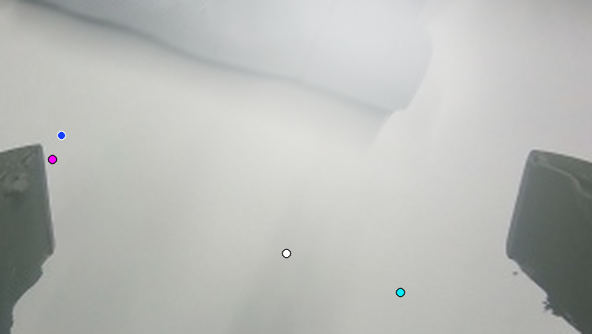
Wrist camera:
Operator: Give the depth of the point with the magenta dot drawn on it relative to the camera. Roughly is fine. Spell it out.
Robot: Twenty-two centimetres.
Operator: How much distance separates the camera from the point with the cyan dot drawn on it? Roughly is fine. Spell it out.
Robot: Twenty-two centimetres.
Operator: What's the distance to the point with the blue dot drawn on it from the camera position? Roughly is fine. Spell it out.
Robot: Twenty-three centimetres.
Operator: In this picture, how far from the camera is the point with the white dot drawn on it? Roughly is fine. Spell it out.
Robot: Twenty-one centimetres.
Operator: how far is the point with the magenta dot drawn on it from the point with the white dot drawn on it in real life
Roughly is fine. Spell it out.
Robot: Thirteen centimetres.
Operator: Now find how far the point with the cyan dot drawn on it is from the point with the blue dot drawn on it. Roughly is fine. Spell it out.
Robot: Eighteen centimetres.
